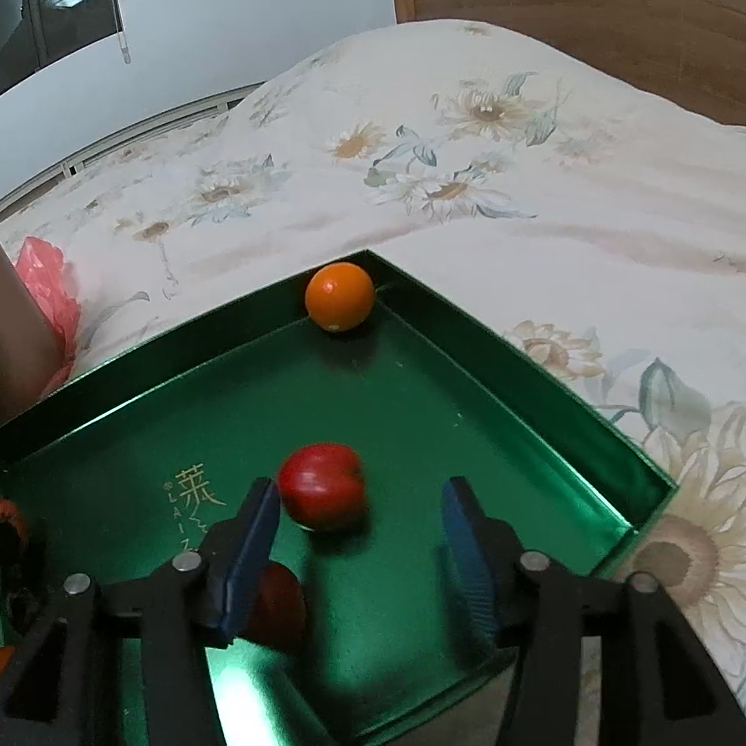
toward the green tray at (150,449), the camera-relative depth direction for the red fruit at (320,480): farther
Along the image's vertical axis, the small orange at (341,291) is displaced from the green tray at (150,449) in this direction: up.
The side of the image the red fruit at (320,480) must move toward to reach the green tray at (150,449) is the left.
the red fruit at (320,480) is the destination; in depth from the camera, the small orange at (341,291) goes closer
Since the small orange at (341,291) won't move, the green tray at (150,449) must go to the right in the image to meet it.
In this shot, the vertical image direction of the red fruit at (320,480) with respect to the small orange at (341,291) is down.
